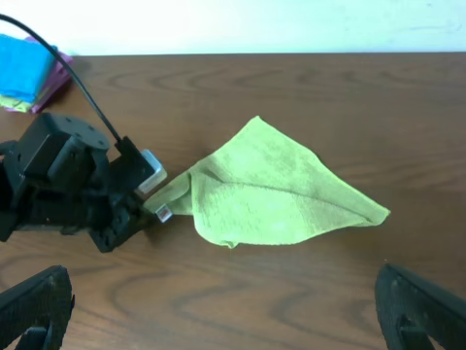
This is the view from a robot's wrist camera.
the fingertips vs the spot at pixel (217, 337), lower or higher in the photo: higher
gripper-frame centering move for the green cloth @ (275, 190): right by 85 millimeters, down by 155 millimeters
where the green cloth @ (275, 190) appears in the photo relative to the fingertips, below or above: above
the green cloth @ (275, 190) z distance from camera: 489 millimeters
